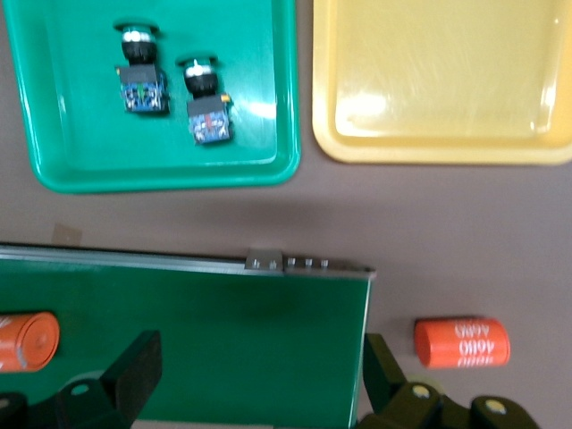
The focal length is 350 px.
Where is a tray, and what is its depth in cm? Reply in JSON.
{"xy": [88, 147], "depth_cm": 34.2}
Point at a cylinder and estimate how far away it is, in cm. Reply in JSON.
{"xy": [448, 343], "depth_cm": 34.7}
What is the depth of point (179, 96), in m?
0.336
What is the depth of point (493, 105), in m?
0.339
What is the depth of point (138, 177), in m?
0.333
